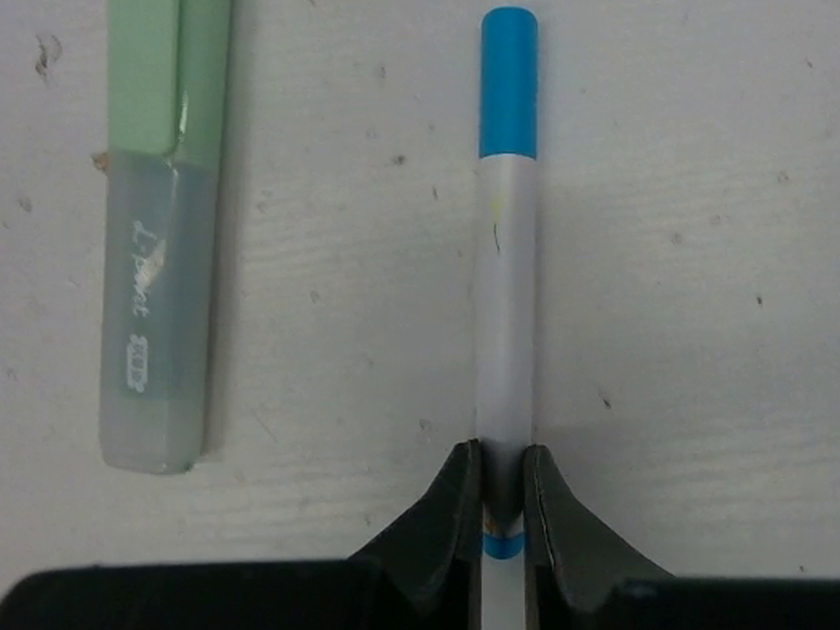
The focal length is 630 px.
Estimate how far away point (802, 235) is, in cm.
14.3
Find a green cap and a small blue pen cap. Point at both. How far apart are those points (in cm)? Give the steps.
Green cap: pixel (167, 8), depth ≈ 12.8 cm
Small blue pen cap: pixel (508, 27), depth ≈ 13.3 cm
Difference in the image plane ≈ 7.0 cm
Depth difference = 13.3 − 12.8 = 0.5 cm
Straight-line distance = √(difference in the image plane² + depth difference²) = √(7.0² + 0.5²) = 7.0 cm
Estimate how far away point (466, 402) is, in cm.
15.2
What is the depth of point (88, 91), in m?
0.146
